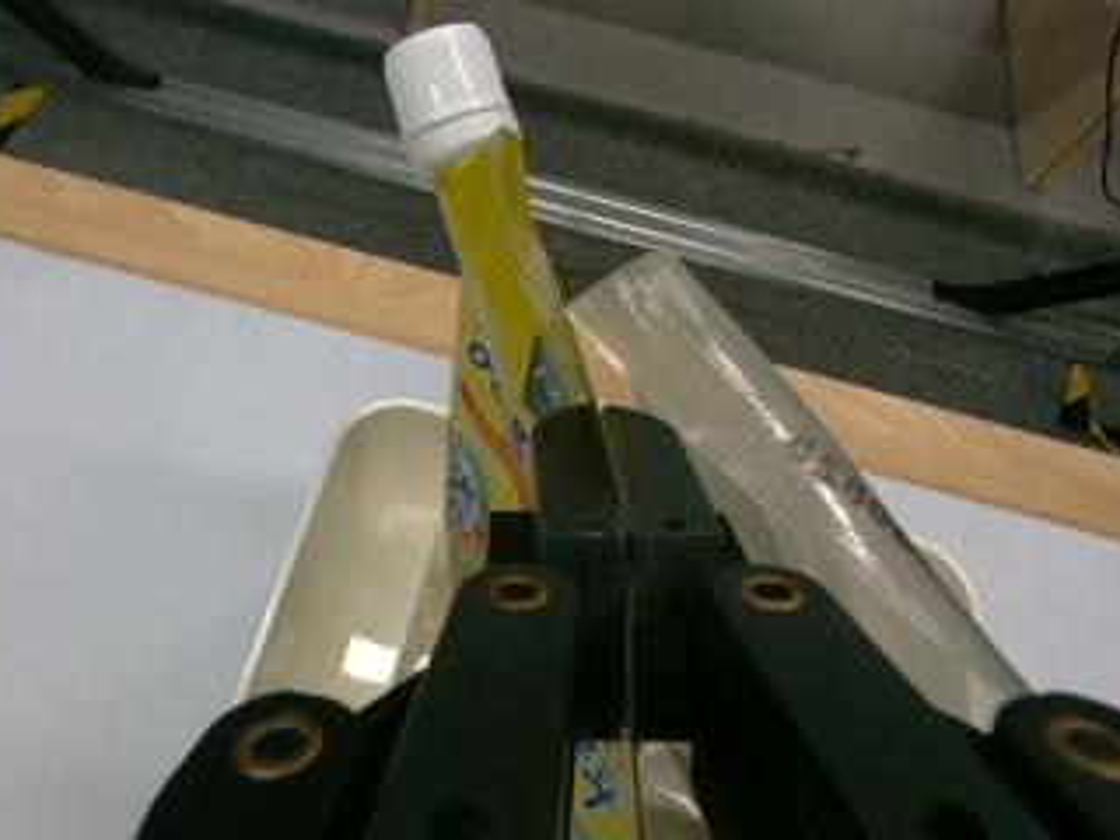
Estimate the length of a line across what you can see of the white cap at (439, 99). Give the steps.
Actual size ≈ 1.5 cm
Edges: (398, 114), (497, 79)
Apparent size = √((497 − 398)² + (114 − 79)²) = 105 px
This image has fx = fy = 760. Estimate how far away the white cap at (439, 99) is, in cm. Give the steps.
Depth = focal length × actual size / apparent size = 760 × 1.5 / 105 = 10.9 cm
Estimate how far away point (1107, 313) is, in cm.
126.7
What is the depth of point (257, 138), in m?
1.21
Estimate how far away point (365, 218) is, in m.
1.18
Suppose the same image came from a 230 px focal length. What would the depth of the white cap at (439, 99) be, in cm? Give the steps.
Depth = focal length × actual size / apparent size = 230 × 1.5 / 105 = 3.3 cm
